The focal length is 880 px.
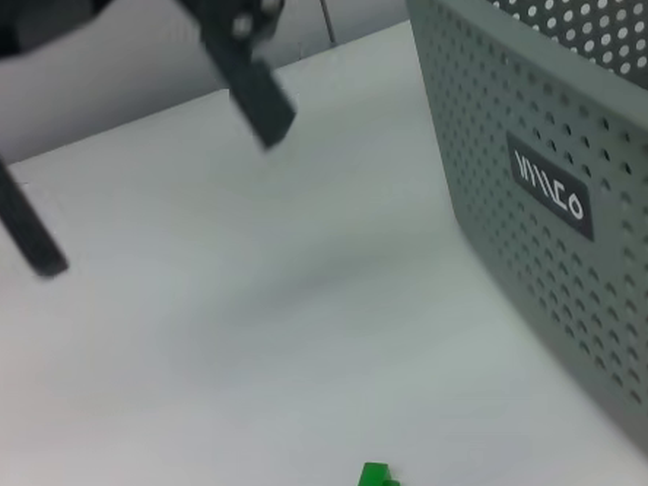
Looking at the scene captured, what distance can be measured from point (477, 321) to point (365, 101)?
0.839 feet

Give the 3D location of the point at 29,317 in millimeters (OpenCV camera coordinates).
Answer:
(-165, 42, 506)

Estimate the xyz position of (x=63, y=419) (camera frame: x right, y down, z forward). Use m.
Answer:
(-0.124, 0.084, 0.428)

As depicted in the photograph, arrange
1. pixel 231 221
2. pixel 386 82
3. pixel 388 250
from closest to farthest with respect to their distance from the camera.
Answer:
pixel 388 250 → pixel 231 221 → pixel 386 82

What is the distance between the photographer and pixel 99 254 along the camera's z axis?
542mm

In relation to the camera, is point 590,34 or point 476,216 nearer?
point 476,216

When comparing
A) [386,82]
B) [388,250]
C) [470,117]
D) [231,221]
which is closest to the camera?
[470,117]

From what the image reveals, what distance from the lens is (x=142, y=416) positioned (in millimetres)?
415

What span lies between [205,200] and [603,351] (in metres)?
0.314

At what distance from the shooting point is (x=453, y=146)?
0.397 metres

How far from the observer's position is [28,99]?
27.42 inches

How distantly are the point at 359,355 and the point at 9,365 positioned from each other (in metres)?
0.194

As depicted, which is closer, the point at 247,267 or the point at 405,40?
the point at 247,267

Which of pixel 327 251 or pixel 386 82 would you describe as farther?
pixel 386 82

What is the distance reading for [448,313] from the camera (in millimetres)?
415

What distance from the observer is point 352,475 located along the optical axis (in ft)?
1.155

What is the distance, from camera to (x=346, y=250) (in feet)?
1.567

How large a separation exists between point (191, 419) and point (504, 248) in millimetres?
160

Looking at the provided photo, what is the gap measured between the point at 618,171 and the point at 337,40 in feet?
1.675

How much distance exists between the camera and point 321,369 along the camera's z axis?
407 millimetres

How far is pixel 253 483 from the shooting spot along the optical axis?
1.191ft

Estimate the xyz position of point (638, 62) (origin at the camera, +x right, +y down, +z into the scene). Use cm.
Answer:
(17.5, -10.1, 49.1)

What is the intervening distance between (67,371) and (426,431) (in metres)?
0.198
